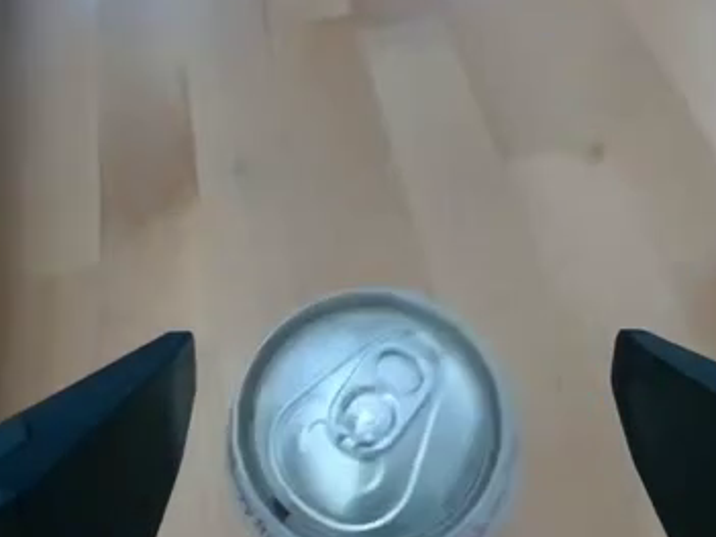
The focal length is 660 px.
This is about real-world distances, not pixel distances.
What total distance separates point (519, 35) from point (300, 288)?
0.179 m

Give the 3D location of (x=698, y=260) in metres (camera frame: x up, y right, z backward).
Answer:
(0.004, 0.141, -0.278)

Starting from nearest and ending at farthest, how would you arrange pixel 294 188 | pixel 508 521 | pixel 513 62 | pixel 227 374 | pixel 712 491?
pixel 712 491 → pixel 508 521 → pixel 227 374 → pixel 294 188 → pixel 513 62

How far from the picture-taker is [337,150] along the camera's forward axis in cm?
31.2

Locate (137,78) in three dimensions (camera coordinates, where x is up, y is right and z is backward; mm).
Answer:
(100, -116, -339)

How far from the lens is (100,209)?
303mm

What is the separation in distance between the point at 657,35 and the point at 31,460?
0.357 m

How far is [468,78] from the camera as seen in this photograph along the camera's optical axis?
0.329m

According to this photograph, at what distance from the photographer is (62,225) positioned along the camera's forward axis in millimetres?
299

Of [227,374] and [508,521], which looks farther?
[227,374]

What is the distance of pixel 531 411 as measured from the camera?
0.252 meters

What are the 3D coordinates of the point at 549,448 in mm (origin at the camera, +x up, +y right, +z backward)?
(-65, 69, -246)

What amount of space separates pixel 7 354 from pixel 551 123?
0.264 m

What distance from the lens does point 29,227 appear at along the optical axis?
0.985 feet

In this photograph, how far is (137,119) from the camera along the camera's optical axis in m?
0.327

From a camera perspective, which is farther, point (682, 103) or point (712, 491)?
point (682, 103)

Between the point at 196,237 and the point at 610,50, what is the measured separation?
22.5cm

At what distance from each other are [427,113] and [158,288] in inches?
5.95

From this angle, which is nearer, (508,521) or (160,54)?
(508,521)

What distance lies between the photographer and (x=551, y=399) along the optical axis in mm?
254

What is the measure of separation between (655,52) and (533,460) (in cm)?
21.6

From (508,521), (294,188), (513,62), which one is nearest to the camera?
(508,521)

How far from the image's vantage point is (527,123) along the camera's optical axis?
31.4 centimetres
